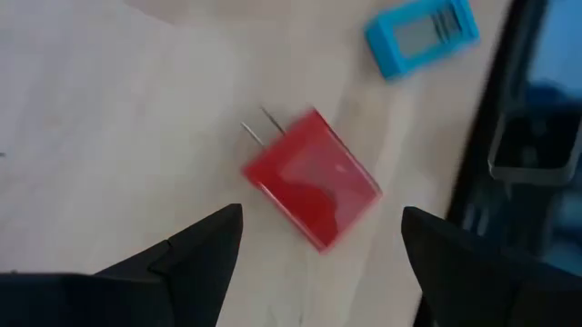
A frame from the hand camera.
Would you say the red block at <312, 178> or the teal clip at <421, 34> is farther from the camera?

the teal clip

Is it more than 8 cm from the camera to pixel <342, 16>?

yes

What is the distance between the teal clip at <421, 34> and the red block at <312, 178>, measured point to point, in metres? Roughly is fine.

~0.11 m

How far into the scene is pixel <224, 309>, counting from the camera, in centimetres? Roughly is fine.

~15 cm

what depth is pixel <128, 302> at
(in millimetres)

~47 mm

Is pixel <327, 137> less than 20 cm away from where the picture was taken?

yes

